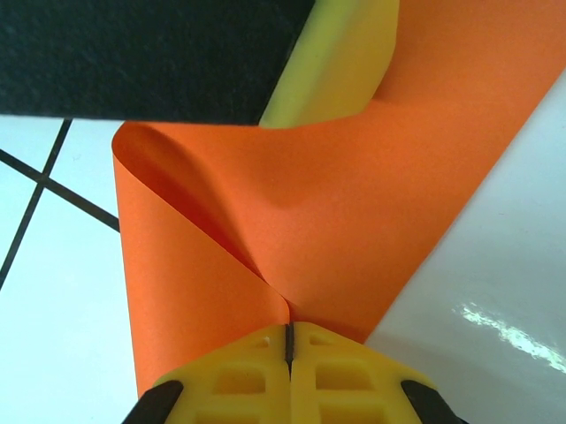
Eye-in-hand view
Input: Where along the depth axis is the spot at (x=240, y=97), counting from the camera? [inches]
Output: ~1.8 inches
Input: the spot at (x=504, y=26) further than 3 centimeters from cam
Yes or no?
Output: yes
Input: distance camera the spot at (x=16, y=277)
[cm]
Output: ~12.8 centimeters
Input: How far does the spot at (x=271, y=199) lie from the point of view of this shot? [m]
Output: ~0.100 meters
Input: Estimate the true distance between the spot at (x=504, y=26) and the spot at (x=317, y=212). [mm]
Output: ~64 millimeters
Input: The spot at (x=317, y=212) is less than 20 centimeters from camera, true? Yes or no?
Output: yes
